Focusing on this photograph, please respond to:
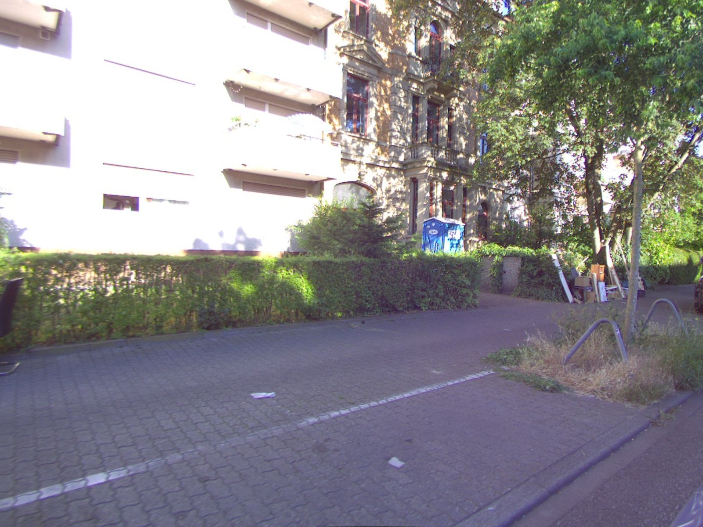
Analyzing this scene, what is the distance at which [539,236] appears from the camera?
22.4m

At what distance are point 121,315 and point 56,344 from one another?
2.48 ft

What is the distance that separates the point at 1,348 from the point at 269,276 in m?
3.39

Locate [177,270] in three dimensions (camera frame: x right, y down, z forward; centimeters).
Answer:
(-246, 9, 632)

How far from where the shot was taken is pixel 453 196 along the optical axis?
1951 centimetres

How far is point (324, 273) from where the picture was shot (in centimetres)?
772

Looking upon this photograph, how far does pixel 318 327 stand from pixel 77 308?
343cm

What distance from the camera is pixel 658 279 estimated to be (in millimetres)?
17983

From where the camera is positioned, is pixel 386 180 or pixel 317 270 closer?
pixel 317 270

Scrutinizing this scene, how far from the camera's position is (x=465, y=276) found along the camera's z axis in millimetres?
10000

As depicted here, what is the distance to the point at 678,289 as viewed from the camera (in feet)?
55.3

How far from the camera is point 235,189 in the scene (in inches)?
571

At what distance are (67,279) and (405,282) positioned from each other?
19.1 feet

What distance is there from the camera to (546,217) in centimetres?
2130

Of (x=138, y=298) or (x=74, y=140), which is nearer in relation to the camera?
(x=138, y=298)

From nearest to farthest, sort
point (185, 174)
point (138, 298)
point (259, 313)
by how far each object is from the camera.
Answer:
point (138, 298) < point (259, 313) < point (185, 174)

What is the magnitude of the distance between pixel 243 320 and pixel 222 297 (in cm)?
57

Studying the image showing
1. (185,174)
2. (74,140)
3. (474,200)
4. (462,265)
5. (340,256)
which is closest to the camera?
(340,256)

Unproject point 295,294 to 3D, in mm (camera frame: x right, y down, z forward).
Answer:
(-943, 502, 7411)

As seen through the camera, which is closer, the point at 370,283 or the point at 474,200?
the point at 370,283

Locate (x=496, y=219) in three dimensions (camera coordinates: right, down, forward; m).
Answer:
(7.87, -2.28, 23.18)

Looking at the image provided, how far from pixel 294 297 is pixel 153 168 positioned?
8062 mm

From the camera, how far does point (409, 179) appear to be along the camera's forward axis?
18634 mm
